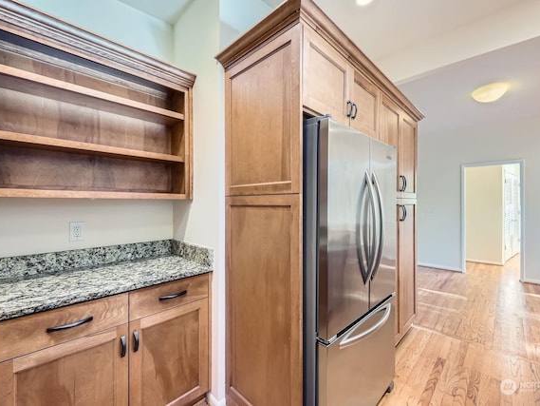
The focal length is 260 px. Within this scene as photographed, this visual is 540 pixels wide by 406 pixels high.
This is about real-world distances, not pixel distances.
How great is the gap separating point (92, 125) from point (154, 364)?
1514 millimetres

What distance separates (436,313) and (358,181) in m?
2.63

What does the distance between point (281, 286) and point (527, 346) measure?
263cm

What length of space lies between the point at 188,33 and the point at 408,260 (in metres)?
2.67

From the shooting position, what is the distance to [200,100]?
1.81 meters

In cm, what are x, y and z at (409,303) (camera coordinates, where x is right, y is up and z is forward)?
(135, -97, 244)

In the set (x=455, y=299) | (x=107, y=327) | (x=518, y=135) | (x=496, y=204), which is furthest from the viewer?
(x=496, y=204)

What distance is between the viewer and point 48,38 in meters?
1.39

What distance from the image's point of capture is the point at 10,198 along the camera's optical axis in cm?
150

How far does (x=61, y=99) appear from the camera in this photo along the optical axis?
1.57 meters

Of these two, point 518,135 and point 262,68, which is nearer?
point 262,68

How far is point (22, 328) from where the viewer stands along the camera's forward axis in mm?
1083

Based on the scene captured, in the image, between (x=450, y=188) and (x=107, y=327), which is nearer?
(x=107, y=327)

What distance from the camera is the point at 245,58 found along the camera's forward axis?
149 centimetres

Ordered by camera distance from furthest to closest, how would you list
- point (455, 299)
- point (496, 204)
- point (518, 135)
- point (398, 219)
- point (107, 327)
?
point (496, 204) > point (518, 135) > point (455, 299) > point (398, 219) > point (107, 327)

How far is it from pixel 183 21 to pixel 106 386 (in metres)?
2.41

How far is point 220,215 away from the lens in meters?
1.63

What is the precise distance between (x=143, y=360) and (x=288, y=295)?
2.93ft

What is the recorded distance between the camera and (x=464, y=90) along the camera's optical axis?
10.4ft

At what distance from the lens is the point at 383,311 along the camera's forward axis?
165 centimetres

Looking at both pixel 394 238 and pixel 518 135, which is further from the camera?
pixel 518 135

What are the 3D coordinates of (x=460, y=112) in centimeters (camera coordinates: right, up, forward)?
(296, 140, 388)

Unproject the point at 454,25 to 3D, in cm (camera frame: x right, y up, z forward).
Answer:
(160, 154, 217)
